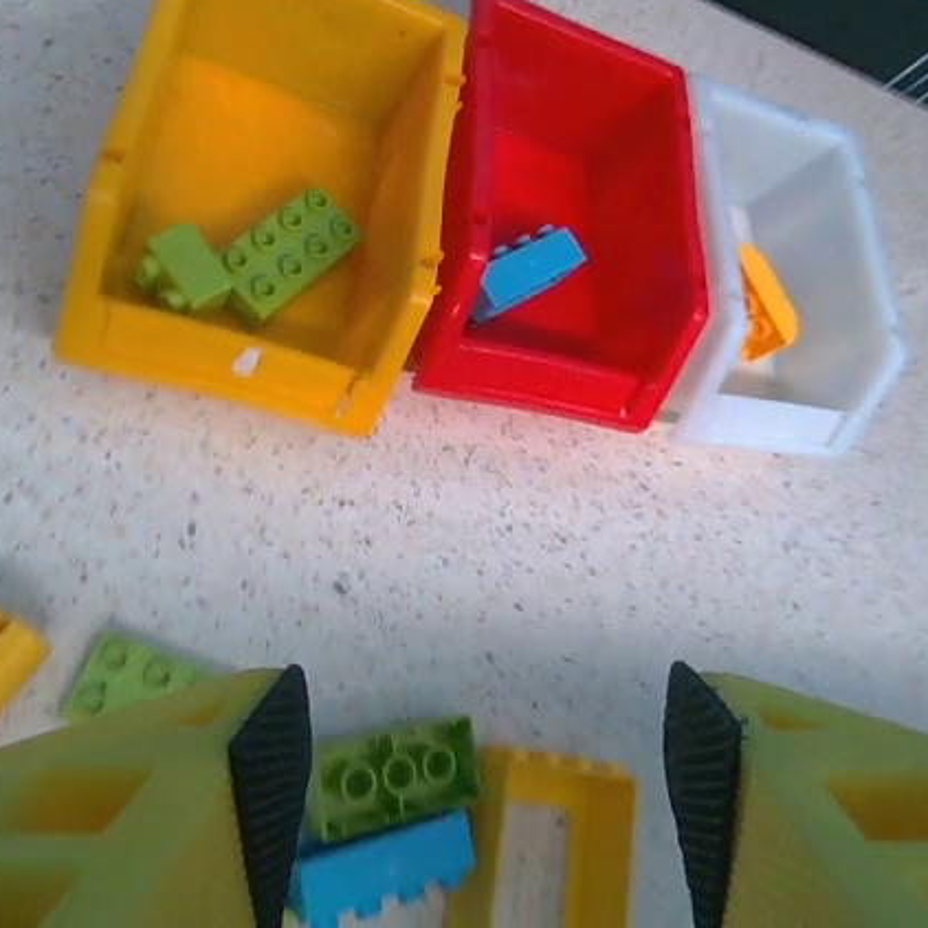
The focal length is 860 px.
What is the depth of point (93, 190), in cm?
27.1
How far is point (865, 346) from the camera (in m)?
0.446
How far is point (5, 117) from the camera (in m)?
0.342
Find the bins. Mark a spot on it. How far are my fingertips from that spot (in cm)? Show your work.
Where the fingertips would meet: at (488, 713), depth ≈ 9.3 cm
Bins: at (588, 159), depth ≈ 47.7 cm
Forward = object depth − fingertip depth = 47.7 − 9.3 = 38.4 cm
Right of the fingertips ≈ 6.1 cm
Down from the fingertips ≈ -16.8 cm
Total distance = √(forward² + right² + down²) = √(38.4² + 6.1² + (-16.8)²) = 42.4 cm
